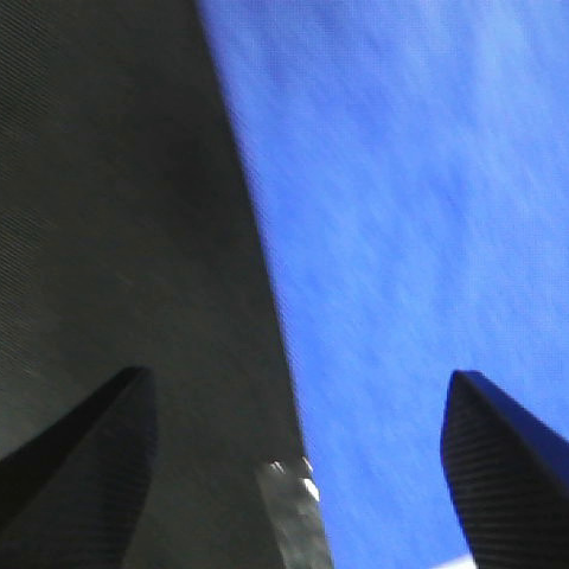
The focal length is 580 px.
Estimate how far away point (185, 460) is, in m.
0.307
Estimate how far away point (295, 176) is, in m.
0.277
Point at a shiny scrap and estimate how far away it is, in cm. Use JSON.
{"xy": [288, 511], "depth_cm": 32.1}
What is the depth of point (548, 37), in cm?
27.5
